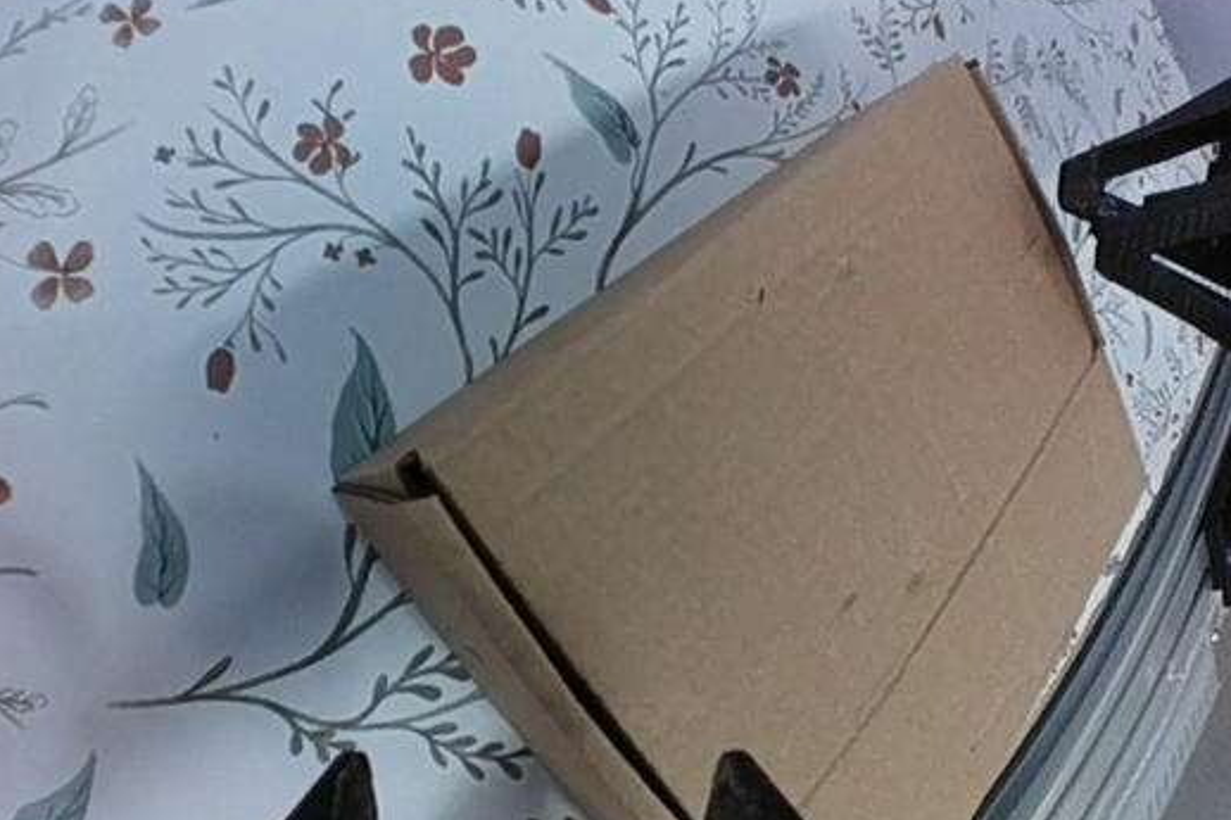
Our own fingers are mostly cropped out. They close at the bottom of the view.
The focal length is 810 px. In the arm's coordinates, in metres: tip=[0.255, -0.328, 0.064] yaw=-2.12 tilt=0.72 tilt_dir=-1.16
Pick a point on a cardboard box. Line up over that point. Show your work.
Cardboard box: at (790, 507)
Spot straight below the gripper: (396, 683)
Gap right in the picture ≈ 0.053 m
Gap up in the picture ≈ 0.036 m
Picture right, in the arm's axes = (cos(yaw), sin(yaw)) = (cos(-2.12), sin(-2.12)) = (-0.522, -0.853)
Picture up, in the arm's axes = (-sin(yaw), cos(yaw)) = (0.853, -0.522)
Move = gap right × picture right + gap up × picture up = 0.053 × (-0.522, -0.853) + 0.036 × (0.853, -0.522) = (0.003, -0.064) m
Goal = tip + move = (0.255, -0.328) + (0.003, -0.064) = (0.258, -0.392) m
Length of the move = √(0.003² + (-0.064)²) = 0.064 m
Lined up to begin with (within 0.02 m)? 0.064 ≥ 0.02, so no
